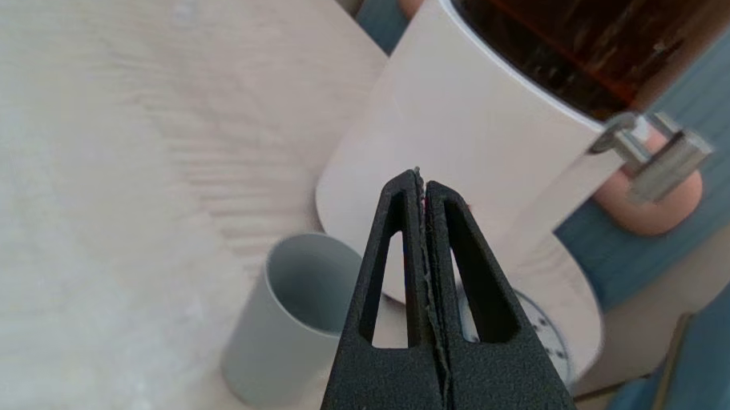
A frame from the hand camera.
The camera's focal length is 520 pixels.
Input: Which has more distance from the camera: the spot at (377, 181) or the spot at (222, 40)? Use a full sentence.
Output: Checking the spot at (222, 40) against the spot at (377, 181), the farther from the camera turns out to be the spot at (222, 40).
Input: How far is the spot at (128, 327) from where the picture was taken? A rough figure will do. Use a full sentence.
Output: The spot at (128, 327) sits 371 millimetres from the camera.
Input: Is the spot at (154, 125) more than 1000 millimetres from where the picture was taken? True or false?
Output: False
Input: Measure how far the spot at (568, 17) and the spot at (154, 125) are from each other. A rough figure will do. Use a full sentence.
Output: The spot at (154, 125) lies at a distance from the spot at (568, 17) of about 397 millimetres.
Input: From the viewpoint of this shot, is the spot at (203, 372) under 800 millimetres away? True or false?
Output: True
